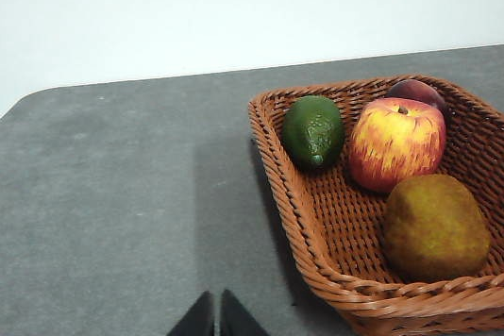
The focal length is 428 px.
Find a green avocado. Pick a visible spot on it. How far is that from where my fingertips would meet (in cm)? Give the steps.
Where the fingertips would meet: pixel (221, 303), depth ≈ 12.3 cm
Green avocado: pixel (314, 130), depth ≈ 36.0 cm
Forward = object depth - fingertip depth = 36.0 - 12.3 = 23.7 cm
Right of the fingertips ≈ 8.0 cm
Down from the fingertips ≈ -8.8 cm
Distance = √(forward² + right² + down²) = √(23.7² + 8.0² + (-8.8)²) = 26.5 cm
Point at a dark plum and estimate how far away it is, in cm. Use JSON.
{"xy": [418, 91], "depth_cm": 36.9}
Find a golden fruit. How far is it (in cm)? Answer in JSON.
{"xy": [434, 227], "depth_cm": 24.6}
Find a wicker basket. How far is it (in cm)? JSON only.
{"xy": [352, 285], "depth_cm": 20.1}
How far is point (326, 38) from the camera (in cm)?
69.4
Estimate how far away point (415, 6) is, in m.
0.677
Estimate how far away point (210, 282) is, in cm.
29.6
